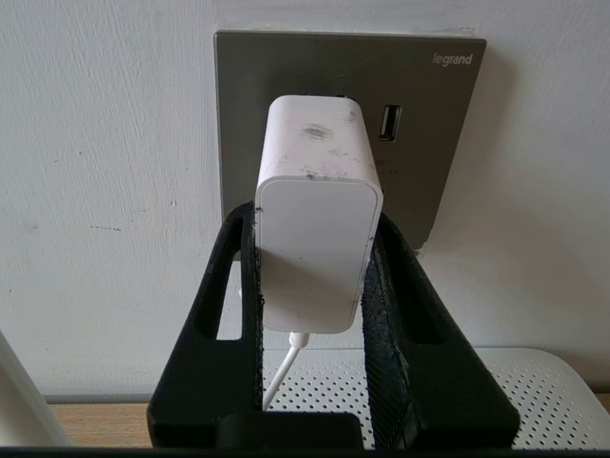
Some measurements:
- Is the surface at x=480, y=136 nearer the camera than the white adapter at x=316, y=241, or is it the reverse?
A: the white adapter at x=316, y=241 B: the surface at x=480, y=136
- A: the white adapter at x=316, y=241
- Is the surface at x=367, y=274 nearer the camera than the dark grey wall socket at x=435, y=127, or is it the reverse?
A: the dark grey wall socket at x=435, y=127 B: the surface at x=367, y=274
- B: the surface at x=367, y=274
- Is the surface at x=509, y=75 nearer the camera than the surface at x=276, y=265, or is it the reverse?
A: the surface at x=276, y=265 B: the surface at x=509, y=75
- A: the surface at x=276, y=265
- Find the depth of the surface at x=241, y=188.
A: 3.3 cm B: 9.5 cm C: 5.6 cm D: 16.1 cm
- D: 16.1 cm
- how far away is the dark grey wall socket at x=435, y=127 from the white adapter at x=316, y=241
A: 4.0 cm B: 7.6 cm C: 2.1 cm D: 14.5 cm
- B: 7.6 cm
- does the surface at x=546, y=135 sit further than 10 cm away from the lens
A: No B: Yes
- B: Yes
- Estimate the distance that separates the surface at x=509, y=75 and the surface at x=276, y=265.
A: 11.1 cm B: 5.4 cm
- A: 11.1 cm
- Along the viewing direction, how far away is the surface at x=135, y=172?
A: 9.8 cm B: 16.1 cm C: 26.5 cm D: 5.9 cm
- B: 16.1 cm
